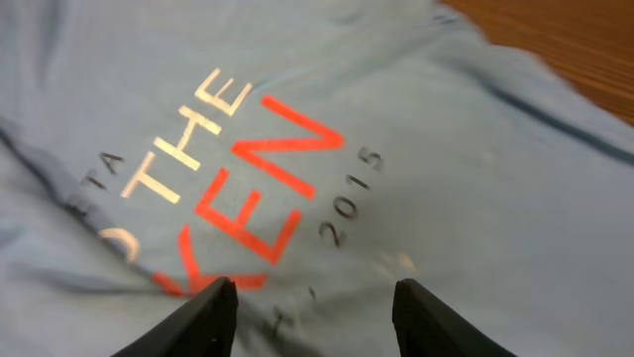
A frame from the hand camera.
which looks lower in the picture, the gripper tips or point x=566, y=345 Point x=566, y=345.
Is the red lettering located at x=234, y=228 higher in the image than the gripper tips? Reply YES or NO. YES.
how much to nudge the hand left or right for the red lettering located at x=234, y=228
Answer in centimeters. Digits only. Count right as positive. -4.6
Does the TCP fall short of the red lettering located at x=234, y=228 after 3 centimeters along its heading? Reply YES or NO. YES.
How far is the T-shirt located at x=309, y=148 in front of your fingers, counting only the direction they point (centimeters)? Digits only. 10.9
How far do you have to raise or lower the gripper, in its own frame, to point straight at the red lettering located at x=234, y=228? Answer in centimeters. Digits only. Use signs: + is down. 3.1
